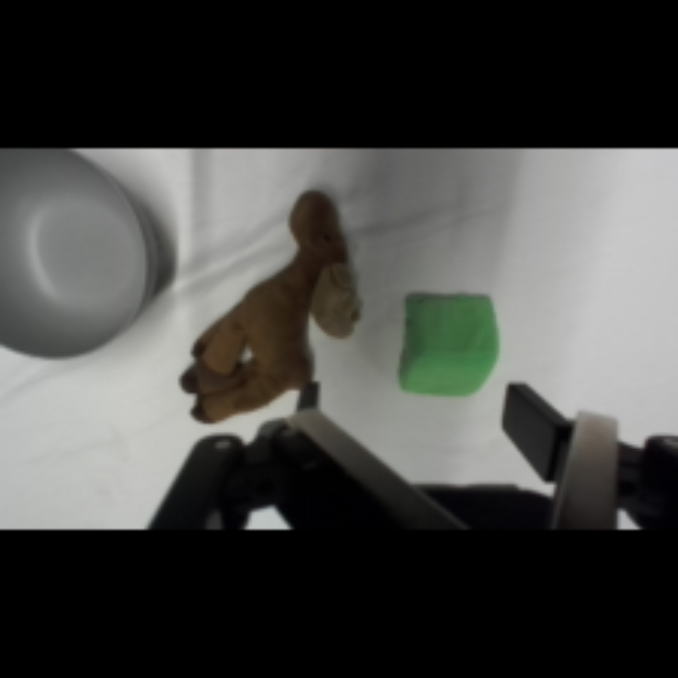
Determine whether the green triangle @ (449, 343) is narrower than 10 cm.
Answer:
Yes.
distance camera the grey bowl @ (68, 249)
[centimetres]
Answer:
Approx. 34.0 cm.
